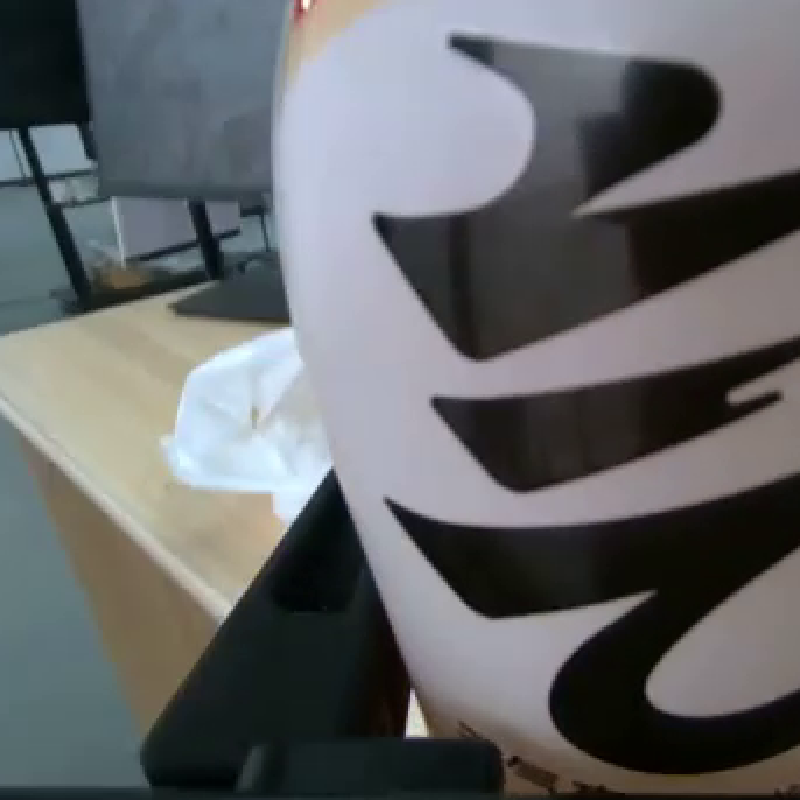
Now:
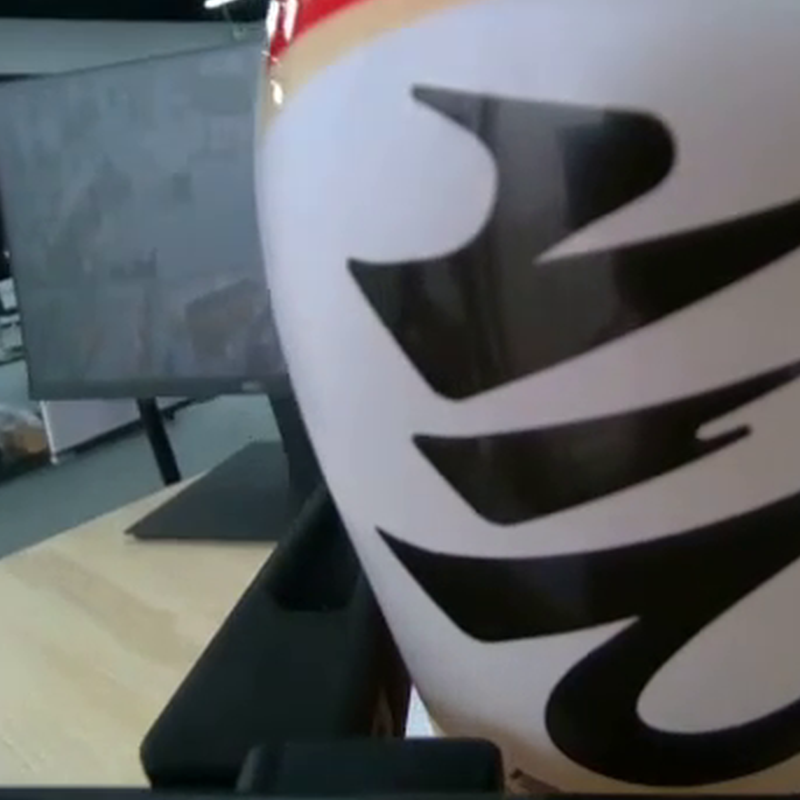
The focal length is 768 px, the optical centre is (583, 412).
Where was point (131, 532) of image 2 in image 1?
[173, 307]
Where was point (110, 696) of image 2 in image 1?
[142, 401]
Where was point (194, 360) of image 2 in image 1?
[228, 172]
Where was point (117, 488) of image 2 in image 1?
hidden
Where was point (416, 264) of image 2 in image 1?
moved
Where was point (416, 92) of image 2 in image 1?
moved
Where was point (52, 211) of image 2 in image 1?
[120, 32]
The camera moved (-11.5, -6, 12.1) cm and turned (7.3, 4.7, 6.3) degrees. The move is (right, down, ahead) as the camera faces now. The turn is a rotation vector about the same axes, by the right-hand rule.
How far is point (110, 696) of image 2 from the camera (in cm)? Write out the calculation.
Match in image 1: (142, 401)
Lens distortion: small
Corrected for the turn = (142, 401) rotated by (-7.3, -4.7, -6.3) degrees = (56, 557)
Disparity in y = 557 − 696 = -139 px
Pixels from centre = 557 − 412 = 145 px
Depth = (focal length × move down − pixels from centre × move ahead) ÷ disparity = (768 × (-6) − 145 × 12.1) ÷ (-139) = (-4608 − 1754.5) ÷ (-139) = -6362.5 ÷ (-139) = 45.8 cm
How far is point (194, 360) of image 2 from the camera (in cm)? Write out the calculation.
Match in image 1: (228, 172)
Lens distortion: small
Corrected for the turn = (228, 172) rotated by (-7.3, -4.7, -6.3) degrees = (140, 312)
Disparity in x = 140 − 194 = -54 px
Pixels from centre = 140 − 583 = -443 px
Depth = (focal length × move right − pixels from centre × move ahead) ÷ disparity = (768 × (-11.5) − (-443) × 12.1) ÷ (-54) = (-8832 − (-5360.3)) ÷ (-54) = -3471.7 ÷ (-54) = 64.3 cm
